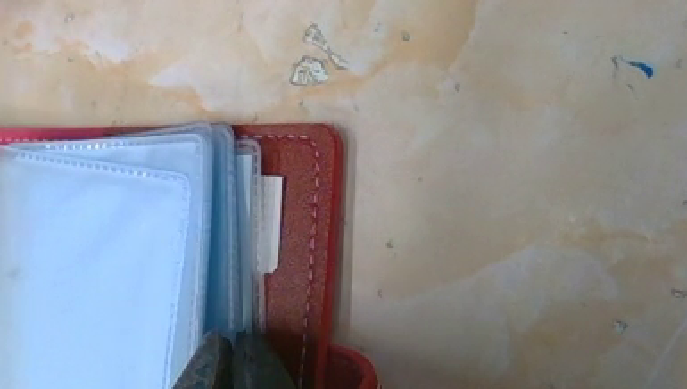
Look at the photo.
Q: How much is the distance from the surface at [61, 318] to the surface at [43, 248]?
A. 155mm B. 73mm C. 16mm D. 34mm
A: C
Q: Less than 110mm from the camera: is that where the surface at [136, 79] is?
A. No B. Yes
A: A
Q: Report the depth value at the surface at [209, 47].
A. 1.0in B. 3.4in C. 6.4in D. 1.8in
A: C
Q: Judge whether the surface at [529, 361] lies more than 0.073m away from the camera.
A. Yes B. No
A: A
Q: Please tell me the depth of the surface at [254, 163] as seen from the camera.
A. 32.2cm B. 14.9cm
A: B
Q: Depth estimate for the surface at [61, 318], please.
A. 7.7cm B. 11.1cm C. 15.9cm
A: C
